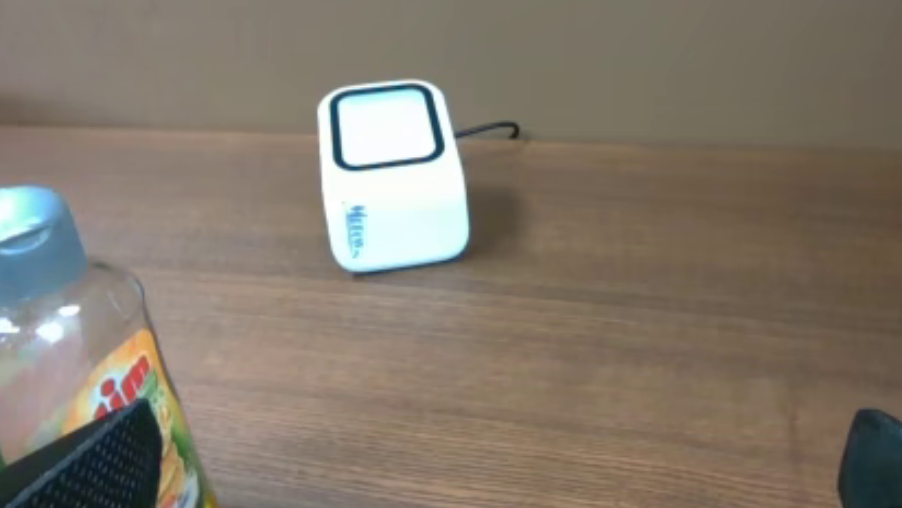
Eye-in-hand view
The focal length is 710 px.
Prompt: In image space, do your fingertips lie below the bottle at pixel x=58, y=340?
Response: yes

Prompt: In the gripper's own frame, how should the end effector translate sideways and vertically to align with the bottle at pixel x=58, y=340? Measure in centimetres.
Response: 13.5 cm left, 6.1 cm down

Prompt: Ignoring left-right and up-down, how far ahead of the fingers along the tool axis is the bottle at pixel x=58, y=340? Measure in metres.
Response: 0.102 m

